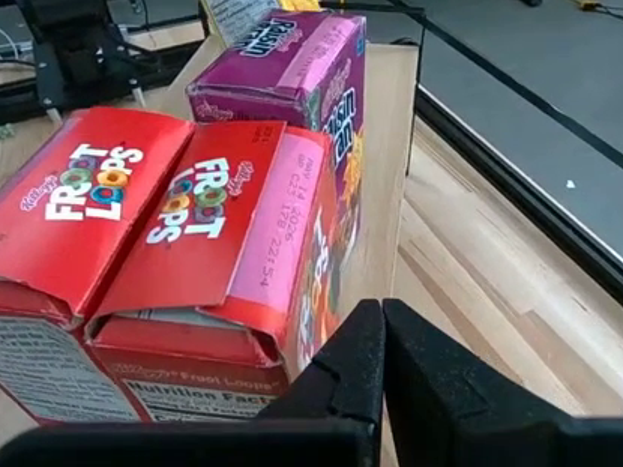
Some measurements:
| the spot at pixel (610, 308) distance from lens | 40.6 centimeters |
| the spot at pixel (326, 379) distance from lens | 6.8 centimeters |
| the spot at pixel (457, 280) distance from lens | 43.7 centimeters |
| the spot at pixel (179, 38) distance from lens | 78.3 centimeters |
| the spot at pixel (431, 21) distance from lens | 286.0 centimeters |
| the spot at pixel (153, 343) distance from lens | 9.4 centimeters |
